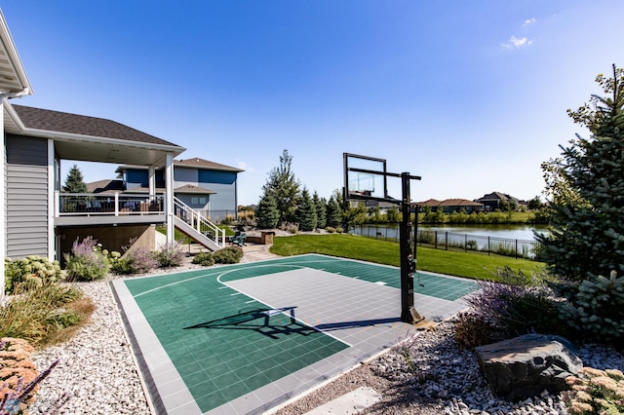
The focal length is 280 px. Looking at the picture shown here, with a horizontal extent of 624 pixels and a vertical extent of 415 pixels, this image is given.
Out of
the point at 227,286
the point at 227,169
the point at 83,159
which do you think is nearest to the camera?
the point at 227,286

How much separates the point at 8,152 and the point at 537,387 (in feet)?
48.4

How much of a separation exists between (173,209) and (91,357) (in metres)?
9.42

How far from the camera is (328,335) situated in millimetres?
5512

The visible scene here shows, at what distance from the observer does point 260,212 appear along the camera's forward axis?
26203mm

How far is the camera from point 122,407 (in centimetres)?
339

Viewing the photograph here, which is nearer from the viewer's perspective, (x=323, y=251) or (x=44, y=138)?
(x=44, y=138)

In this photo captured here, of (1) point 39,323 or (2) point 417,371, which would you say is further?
(1) point 39,323

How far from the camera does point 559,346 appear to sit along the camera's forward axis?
3330 millimetres

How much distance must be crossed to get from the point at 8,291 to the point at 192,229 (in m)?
6.82

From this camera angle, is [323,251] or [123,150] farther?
[323,251]

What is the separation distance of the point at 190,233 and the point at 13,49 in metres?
9.71

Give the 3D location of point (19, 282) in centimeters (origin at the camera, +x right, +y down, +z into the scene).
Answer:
(-820, 209, 795)

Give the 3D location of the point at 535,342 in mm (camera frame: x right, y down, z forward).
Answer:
(2753, 1661, 3496)

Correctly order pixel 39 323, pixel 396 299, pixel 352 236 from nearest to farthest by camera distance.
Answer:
pixel 39 323 < pixel 396 299 < pixel 352 236

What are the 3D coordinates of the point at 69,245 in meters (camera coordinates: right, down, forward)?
(-10.68, 1.70, 12.52)

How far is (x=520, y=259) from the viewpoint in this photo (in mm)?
16109

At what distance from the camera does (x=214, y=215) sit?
30.4m

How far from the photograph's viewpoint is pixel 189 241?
1655 centimetres

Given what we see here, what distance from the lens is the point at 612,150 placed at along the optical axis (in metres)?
4.21

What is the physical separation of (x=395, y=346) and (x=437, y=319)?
1.89 m

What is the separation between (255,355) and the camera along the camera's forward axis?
15.8 ft

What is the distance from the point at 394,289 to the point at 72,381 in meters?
7.59
